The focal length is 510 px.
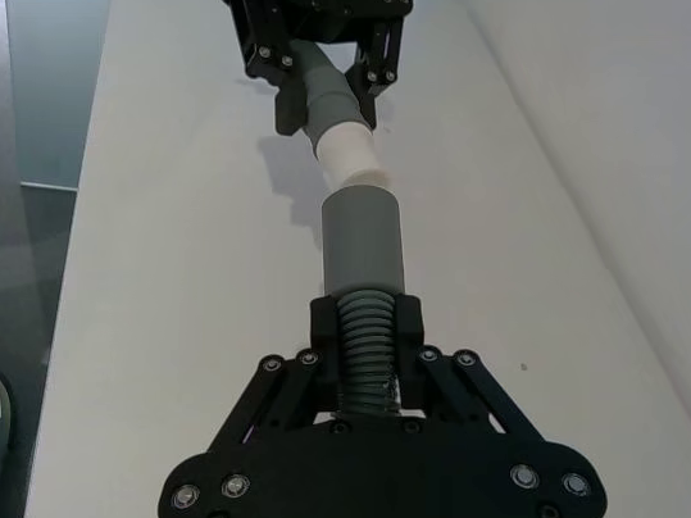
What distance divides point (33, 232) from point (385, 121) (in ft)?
2.82

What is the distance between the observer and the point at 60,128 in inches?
38.29

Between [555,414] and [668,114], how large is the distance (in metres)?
0.28

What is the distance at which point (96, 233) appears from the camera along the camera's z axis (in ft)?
1.05

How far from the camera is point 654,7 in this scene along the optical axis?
43.0cm

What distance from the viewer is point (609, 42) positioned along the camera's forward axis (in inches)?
18.77

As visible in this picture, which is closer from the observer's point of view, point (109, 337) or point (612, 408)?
point (109, 337)

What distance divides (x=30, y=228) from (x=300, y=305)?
36.11 inches

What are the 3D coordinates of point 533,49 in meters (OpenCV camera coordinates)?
(0.219, -0.244, 0.577)

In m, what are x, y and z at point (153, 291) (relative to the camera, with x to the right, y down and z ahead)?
(-0.118, 0.020, 0.311)

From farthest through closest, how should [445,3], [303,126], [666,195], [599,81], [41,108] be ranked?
[41,108], [445,3], [599,81], [666,195], [303,126]

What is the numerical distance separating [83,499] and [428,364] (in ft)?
0.61

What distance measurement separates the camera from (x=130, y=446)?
25.5 cm

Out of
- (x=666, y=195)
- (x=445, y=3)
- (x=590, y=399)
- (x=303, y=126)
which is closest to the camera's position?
(x=303, y=126)

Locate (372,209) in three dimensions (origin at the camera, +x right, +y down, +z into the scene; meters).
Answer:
(0.010, -0.018, 0.184)

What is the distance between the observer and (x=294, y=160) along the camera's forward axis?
1.349 feet

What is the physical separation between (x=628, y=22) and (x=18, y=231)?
3.548ft

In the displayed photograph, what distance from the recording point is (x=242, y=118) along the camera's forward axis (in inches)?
16.65

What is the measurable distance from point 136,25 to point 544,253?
16.54 inches

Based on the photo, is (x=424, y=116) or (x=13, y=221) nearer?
(x=424, y=116)

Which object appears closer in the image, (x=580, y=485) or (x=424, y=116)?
(x=580, y=485)

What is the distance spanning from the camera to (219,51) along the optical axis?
0.47 m

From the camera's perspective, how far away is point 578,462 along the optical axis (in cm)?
10.9
